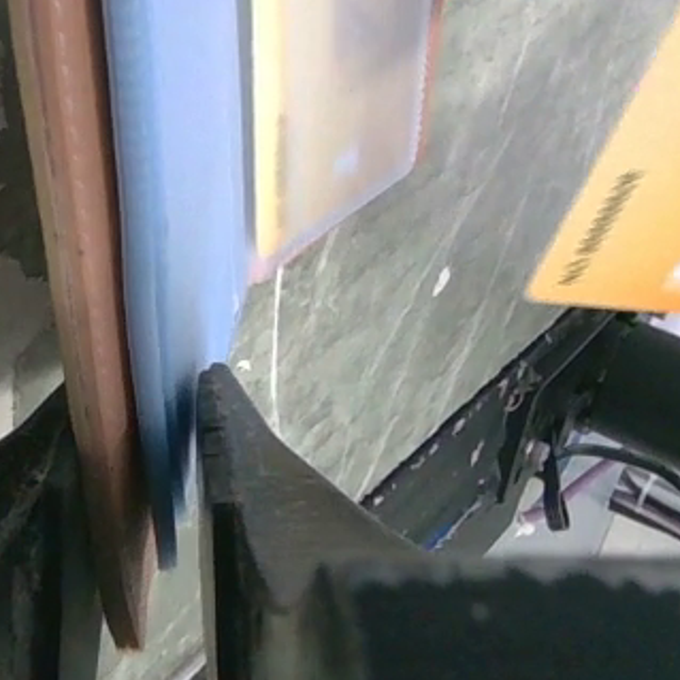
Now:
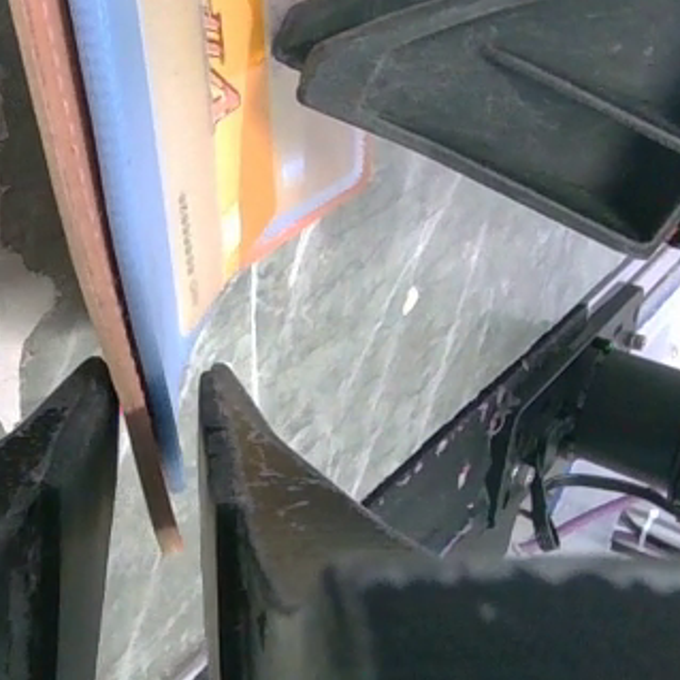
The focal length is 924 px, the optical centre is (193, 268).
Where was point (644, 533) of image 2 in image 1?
[644, 494]
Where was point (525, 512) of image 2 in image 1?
[534, 485]
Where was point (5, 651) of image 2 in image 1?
on the gripper
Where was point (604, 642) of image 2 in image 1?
on the gripper
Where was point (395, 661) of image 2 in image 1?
on the gripper
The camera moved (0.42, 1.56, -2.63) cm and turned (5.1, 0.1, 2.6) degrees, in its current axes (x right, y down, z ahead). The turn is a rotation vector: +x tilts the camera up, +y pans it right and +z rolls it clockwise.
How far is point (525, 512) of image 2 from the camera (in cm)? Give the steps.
Match in image 1: (534, 485)
Lens distortion: small
With the camera's turn undone = (534, 485) rotated by (-5.1, -0.1, -2.6) degrees = (552, 557)
Disparity in y = 557 - 512 = 45 px
Pixels from centre = 557 - 268 = 289 px
Depth = (focal length * move down - pixels from centre * move ahead) / disparity = (924 * 1.56 - 289 * (-2.63)) / 45 = (1441.44 - (-760.07)) / 45 = 2201.51 / 45 = 48.9 cm
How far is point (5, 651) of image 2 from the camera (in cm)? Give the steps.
Match in image 1: it moves with the camera, so can't triangulate
Depth ≈ 6.3 cm
